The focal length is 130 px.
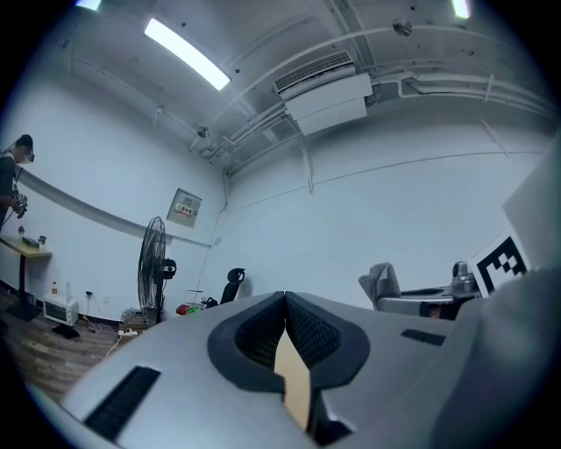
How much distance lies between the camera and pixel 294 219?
149.2 centimetres

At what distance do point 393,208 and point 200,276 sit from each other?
8.793ft

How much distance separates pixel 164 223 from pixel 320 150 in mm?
2464

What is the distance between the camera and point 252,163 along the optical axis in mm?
2378

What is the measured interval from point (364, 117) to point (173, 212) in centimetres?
315.9

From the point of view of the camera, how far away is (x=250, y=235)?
1.80 m

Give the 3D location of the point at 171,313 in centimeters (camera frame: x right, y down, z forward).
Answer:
(-162.2, 129.2, 138.4)

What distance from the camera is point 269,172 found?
6.694 ft

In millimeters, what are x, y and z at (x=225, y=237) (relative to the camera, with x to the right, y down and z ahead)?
(-951, 199, 2128)

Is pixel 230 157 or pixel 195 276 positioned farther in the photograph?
pixel 230 157

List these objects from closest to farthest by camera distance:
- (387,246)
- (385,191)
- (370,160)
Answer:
1. (387,246)
2. (385,191)
3. (370,160)

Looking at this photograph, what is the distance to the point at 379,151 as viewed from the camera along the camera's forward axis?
1158 mm

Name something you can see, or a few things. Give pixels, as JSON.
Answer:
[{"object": "cloth", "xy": [383, 283]}]

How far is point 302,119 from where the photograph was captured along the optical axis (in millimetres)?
1369

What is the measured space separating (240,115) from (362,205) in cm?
215.3

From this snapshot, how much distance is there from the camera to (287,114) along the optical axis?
58.77 inches

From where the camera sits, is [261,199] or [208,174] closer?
[261,199]

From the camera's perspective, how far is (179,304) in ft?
4.98
